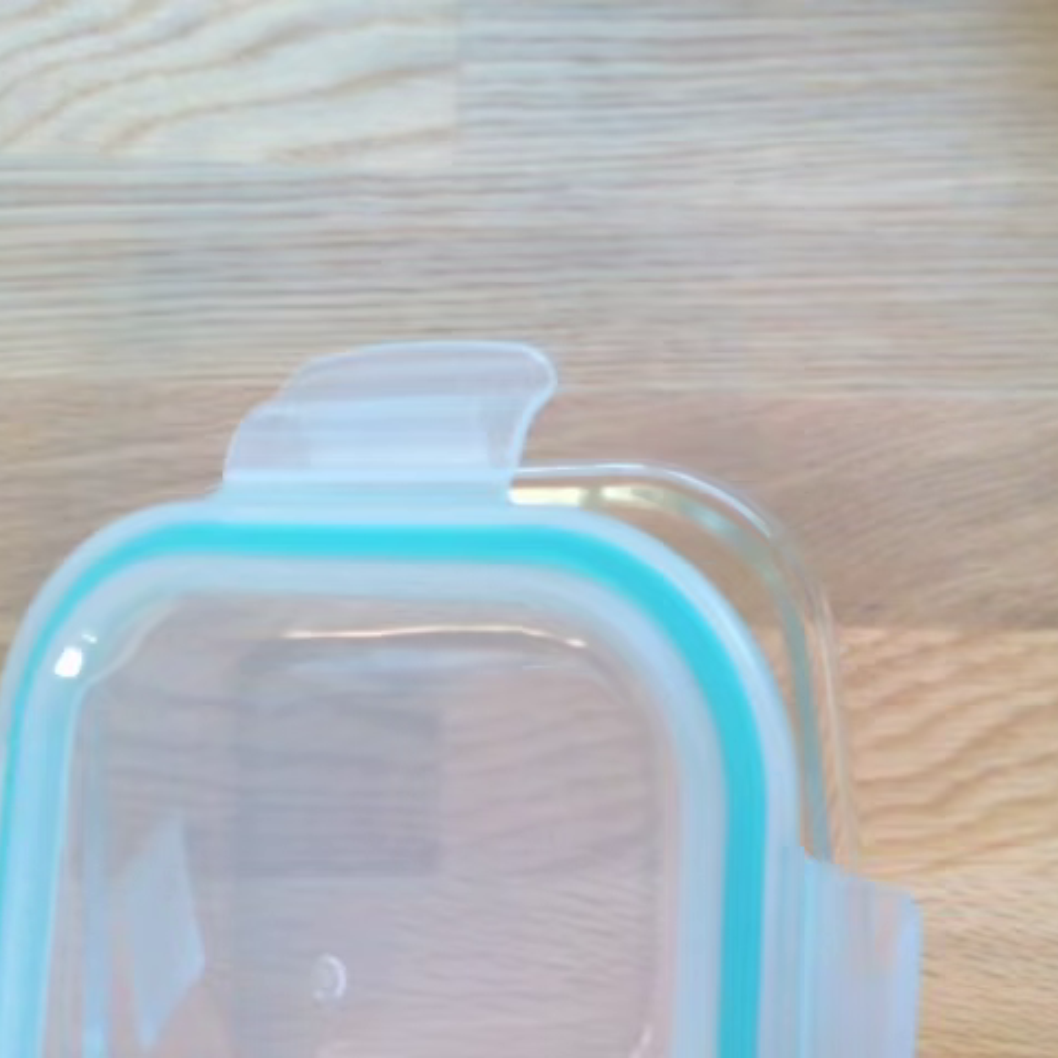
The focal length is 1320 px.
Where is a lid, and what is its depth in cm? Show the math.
Position in the image: (393, 754)
Opposite edges: (1, 699), (832, 699)
Apparent size = 832 - 1 = 831 px
Actual size ≈ 16.9 cm
Distance from the camera = focal length * actual size / apparent size = 1320 * 16.9 / 831 = 26.8 cm
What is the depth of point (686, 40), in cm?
30.8
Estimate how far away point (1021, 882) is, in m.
0.273
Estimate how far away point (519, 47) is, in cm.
30.4
